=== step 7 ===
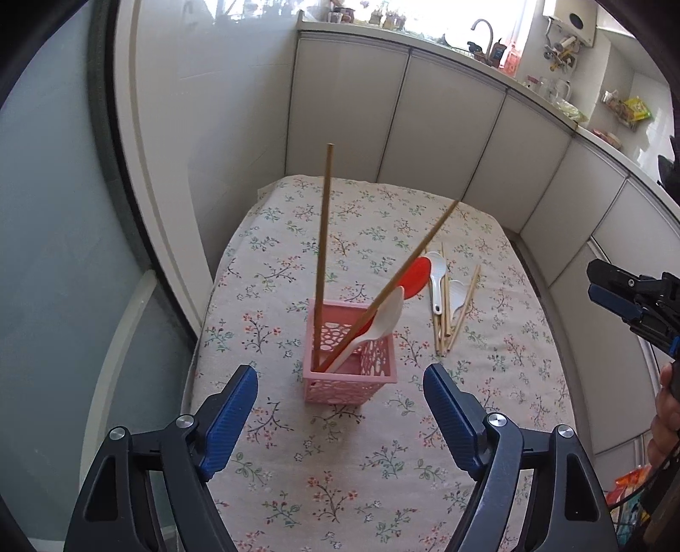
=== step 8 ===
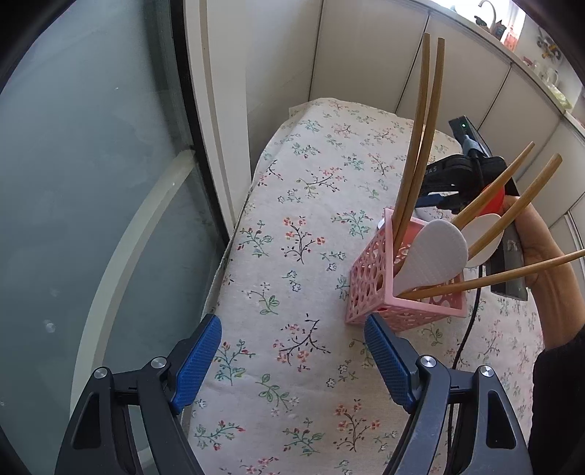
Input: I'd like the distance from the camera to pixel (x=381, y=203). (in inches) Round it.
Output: Roughly 12 inches from the viewpoint.
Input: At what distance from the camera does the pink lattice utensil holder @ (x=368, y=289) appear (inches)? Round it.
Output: Around 7 inches.
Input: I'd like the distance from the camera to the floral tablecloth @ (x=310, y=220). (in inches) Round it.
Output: About 11 inches.
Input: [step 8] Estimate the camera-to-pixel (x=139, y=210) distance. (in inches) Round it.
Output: Roughly 5 inches from the viewpoint.
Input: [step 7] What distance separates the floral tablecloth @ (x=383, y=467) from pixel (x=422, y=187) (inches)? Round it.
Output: Roughly 43 inches in a straight line.
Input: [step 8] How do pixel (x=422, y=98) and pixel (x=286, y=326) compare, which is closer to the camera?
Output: Pixel (x=422, y=98) is nearer the lens.
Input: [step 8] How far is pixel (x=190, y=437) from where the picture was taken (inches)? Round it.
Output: I'd say 6 inches.
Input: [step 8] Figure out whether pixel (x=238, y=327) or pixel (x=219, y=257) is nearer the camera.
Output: Closer: pixel (x=238, y=327)
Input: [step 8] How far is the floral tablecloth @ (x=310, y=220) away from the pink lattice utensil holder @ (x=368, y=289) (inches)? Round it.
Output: roughly 5 inches
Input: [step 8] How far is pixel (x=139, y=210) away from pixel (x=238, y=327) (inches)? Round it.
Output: Estimated: 6 inches.
